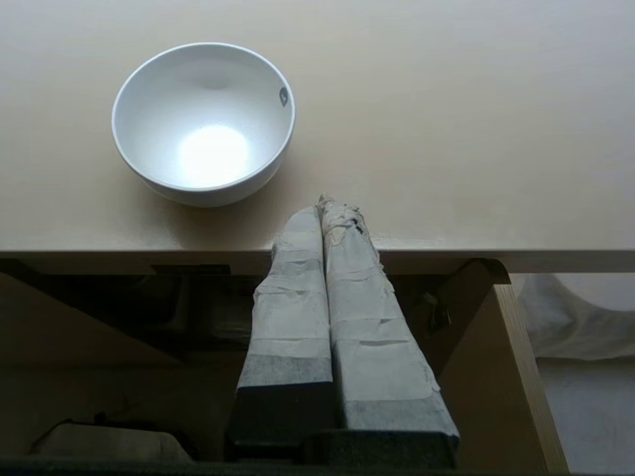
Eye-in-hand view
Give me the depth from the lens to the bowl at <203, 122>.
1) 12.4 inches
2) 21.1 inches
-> 1) 12.4 inches
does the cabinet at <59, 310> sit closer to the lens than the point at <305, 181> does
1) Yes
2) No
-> 2) No
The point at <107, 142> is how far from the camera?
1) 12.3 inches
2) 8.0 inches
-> 1) 12.3 inches
